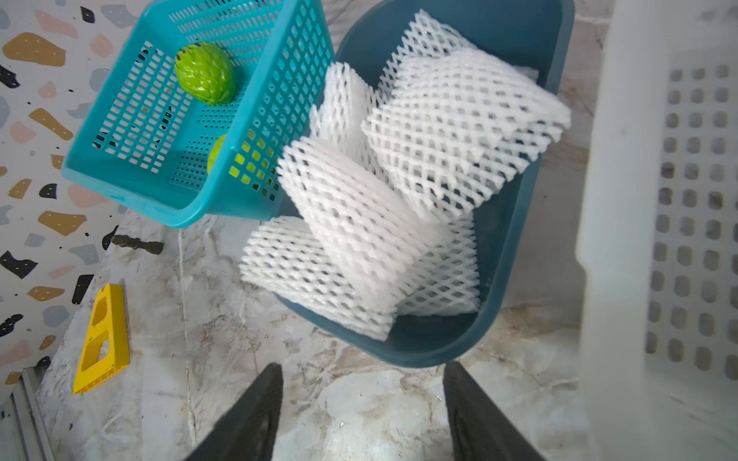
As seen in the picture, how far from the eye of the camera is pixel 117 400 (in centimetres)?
32.3

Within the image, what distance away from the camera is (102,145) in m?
0.36

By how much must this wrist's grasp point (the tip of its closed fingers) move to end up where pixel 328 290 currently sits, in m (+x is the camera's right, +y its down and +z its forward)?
(-0.022, -0.017, 0.058)

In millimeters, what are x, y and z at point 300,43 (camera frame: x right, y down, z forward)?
(-57, -156, 232)

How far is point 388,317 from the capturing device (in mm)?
142

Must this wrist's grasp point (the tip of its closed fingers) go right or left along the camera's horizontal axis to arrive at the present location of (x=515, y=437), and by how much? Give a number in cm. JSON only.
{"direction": "right", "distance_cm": 3.6}

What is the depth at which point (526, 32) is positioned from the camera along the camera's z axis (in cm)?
18.5

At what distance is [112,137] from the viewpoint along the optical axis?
0.37 metres

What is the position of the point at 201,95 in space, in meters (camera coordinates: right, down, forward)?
(-0.225, -0.173, 0.357)

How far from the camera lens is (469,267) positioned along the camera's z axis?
163 millimetres

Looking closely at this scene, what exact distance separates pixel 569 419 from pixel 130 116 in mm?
574

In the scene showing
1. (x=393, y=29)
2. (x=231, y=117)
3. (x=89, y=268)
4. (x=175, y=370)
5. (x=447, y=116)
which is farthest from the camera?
(x=89, y=268)

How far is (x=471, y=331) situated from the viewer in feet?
0.39

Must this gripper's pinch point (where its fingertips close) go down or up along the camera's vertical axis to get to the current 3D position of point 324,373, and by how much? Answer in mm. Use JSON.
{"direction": "down", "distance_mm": 62}

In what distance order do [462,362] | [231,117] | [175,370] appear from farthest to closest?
1. [231,117]
2. [175,370]
3. [462,362]

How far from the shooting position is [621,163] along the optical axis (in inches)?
3.18

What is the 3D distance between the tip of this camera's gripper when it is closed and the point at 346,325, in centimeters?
5.5

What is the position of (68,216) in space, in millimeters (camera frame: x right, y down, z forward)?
(-525, -20, 459)

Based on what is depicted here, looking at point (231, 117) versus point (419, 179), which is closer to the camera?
point (419, 179)

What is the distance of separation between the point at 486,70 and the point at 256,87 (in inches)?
6.05

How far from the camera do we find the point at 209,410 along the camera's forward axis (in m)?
0.26

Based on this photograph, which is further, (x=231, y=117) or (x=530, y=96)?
(x=231, y=117)

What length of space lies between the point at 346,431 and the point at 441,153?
0.650 feet

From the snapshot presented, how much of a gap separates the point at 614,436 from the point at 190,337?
1.170ft

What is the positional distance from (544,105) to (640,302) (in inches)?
3.39

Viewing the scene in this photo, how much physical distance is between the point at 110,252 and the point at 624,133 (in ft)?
2.07

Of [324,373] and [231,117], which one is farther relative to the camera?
[231,117]
